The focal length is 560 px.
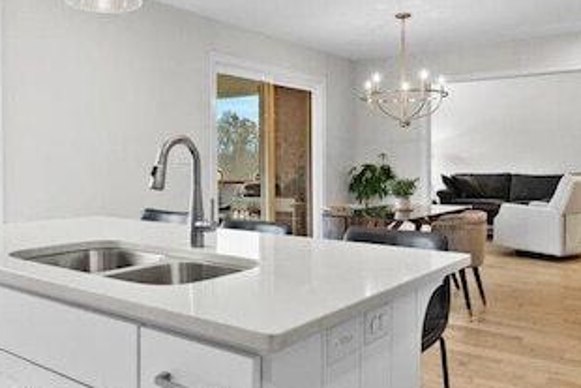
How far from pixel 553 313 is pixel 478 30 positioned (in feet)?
8.65

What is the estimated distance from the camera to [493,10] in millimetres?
4670

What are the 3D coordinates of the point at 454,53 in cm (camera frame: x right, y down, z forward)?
(176, -153, 612)

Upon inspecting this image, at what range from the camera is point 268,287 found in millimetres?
1262

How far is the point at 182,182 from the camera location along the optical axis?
4.60 metres

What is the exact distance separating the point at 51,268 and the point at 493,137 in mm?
9125

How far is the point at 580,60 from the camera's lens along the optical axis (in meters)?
5.46

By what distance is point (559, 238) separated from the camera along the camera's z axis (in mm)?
6696

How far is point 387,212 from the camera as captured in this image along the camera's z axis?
4.58m

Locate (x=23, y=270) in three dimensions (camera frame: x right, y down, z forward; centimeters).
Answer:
(-67, 19, 138)

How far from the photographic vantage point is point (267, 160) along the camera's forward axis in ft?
19.5

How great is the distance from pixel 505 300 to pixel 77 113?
145 inches

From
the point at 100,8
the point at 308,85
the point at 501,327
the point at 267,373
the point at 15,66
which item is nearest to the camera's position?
the point at 267,373

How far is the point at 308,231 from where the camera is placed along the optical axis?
21.9 ft

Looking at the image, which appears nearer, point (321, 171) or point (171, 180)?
point (171, 180)

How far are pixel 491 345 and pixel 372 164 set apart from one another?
3.42 metres

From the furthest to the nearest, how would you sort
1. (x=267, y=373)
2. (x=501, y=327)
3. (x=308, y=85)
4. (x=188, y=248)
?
(x=308, y=85) > (x=501, y=327) > (x=188, y=248) > (x=267, y=373)

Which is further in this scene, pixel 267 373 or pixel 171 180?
pixel 171 180

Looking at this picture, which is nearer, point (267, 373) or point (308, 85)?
point (267, 373)

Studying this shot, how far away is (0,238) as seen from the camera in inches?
76.5

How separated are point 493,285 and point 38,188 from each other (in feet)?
13.4

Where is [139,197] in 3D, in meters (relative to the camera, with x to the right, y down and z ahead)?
(-1.15, 0.02, 4.19)

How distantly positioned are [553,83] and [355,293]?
8961mm
